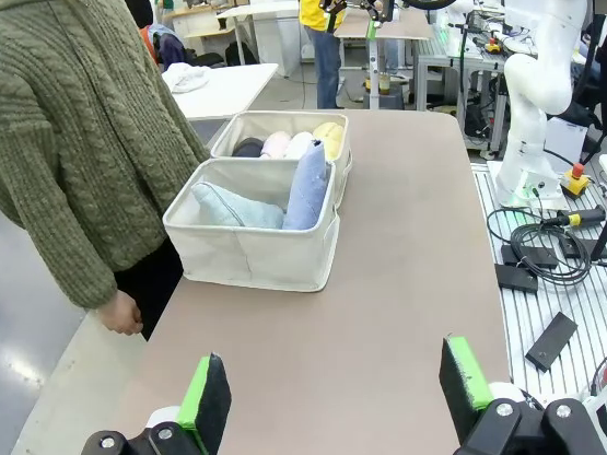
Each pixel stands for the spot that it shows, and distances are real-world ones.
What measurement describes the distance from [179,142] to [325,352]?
47.9 cm

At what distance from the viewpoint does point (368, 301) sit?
69.7 cm

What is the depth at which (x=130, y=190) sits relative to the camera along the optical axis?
25.00 inches

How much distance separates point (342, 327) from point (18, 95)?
0.625 meters

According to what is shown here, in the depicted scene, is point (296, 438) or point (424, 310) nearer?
point (296, 438)

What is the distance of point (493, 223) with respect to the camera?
108.1 cm

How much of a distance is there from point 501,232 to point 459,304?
1.568 ft

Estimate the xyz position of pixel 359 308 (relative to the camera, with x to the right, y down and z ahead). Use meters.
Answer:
(0.099, 0.142, 0.681)

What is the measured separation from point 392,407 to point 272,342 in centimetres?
21.5

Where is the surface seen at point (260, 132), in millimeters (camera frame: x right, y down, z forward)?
(-104, -236, 965)

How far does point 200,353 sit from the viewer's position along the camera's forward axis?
590 millimetres

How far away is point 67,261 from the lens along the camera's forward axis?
0.526 m

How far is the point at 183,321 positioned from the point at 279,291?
0.180m

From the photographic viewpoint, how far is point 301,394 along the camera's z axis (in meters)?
0.546

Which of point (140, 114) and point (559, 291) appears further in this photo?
point (559, 291)

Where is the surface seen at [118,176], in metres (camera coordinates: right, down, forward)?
(-0.307, -0.088, 0.610)

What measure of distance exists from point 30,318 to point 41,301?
127mm

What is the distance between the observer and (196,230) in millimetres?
643

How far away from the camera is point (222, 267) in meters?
0.702

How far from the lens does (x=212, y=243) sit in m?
0.670
